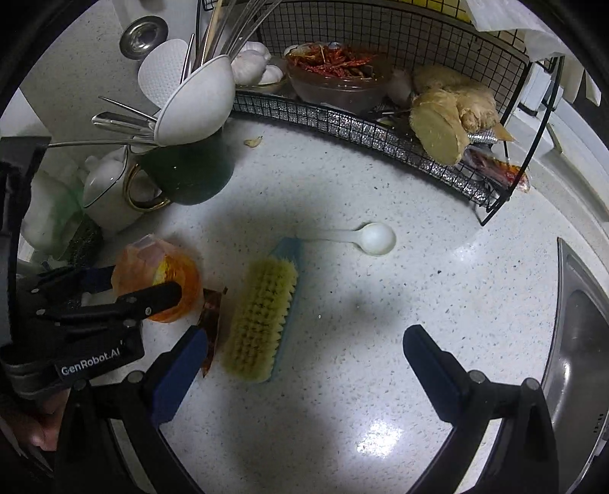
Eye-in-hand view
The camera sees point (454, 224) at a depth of 18.7cm.
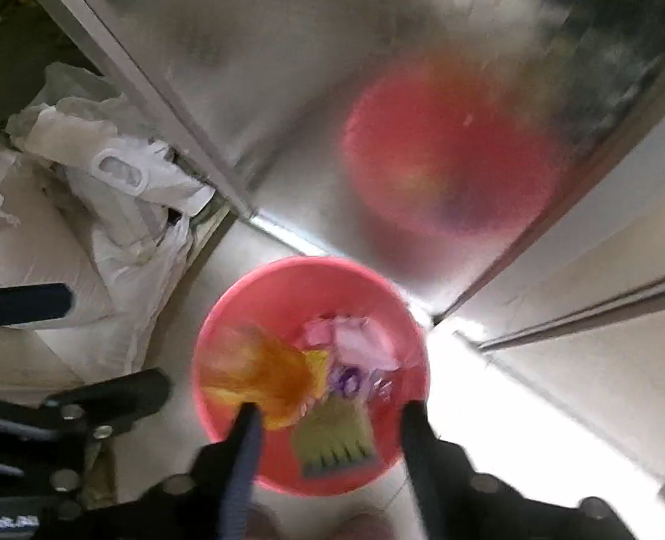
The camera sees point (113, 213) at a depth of 37.3cm.
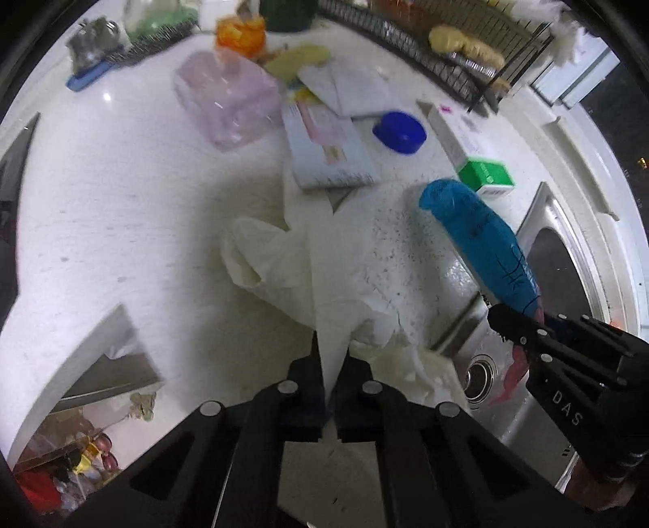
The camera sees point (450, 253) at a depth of 17.5cm.
